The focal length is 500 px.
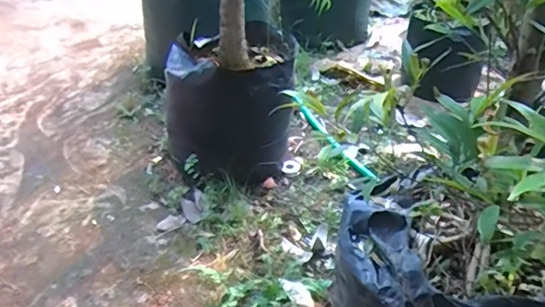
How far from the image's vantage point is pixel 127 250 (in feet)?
3.35

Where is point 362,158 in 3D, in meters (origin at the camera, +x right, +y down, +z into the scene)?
(0.254, 0.013, 1.413)

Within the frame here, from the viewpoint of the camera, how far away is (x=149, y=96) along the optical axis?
1.71 metres

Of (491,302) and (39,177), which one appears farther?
(39,177)

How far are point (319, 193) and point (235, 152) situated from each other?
0.809 ft

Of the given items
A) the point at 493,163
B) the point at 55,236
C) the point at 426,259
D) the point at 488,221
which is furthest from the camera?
the point at 55,236

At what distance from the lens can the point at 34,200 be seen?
1171mm

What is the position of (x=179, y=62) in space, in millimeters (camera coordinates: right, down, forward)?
(-241, -236, 1289)

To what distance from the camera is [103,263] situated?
3.208 feet

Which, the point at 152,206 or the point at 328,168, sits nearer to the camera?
the point at 152,206

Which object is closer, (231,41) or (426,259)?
(426,259)

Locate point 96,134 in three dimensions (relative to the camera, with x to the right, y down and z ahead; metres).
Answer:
(-0.513, -0.057, 1.443)

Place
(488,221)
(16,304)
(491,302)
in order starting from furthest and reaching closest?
(16,304)
(491,302)
(488,221)

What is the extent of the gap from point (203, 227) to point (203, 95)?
306mm

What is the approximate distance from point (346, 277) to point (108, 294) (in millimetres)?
451

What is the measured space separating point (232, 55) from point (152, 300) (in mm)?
608

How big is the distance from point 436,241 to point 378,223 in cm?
8.9

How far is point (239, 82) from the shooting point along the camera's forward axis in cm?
111.3

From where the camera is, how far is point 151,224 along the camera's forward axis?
3.623 ft

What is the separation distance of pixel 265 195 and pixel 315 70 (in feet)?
2.80

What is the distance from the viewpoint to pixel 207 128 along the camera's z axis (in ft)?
3.90

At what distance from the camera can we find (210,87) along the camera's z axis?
3.732 feet

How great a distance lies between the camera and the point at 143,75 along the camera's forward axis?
184.6 cm
